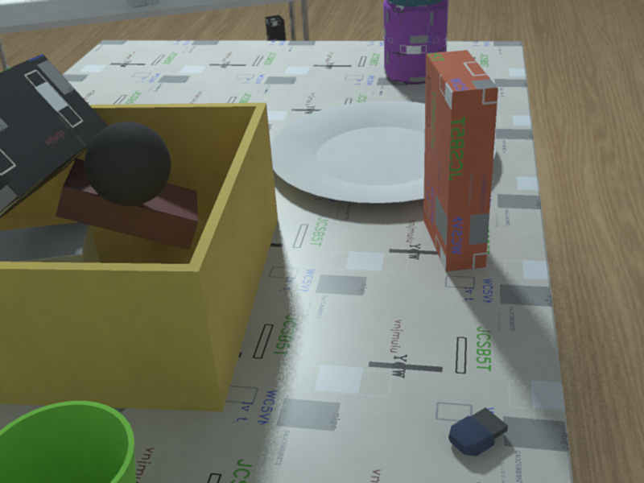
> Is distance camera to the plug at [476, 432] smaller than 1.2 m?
yes
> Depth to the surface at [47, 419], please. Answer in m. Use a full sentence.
From the lens, the surface at [47, 419] is about 0.449 m away.
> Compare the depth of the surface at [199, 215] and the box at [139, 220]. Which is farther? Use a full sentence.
Between the surface at [199, 215] and the box at [139, 220], the object deeper in the scene is the surface at [199, 215].
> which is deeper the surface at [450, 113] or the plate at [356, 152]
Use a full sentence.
Seen from the camera, of the surface at [450, 113] and the plate at [356, 152] the further one is the plate at [356, 152].
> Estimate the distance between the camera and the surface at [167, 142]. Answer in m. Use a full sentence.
The estimated depth of the surface at [167, 142] from the camera is 0.728 m.
